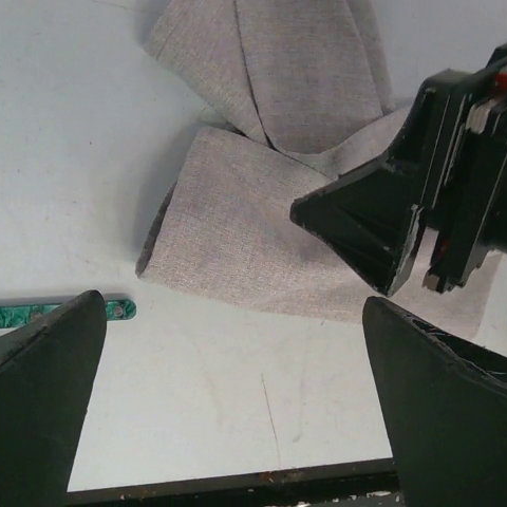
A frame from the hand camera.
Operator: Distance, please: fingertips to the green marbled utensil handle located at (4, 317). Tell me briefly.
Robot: approx 0.168 metres
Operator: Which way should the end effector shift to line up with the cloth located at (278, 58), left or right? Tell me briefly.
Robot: Right for the cloth located at (278, 58).
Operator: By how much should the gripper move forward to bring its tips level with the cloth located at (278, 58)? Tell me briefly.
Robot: 0.232 metres.
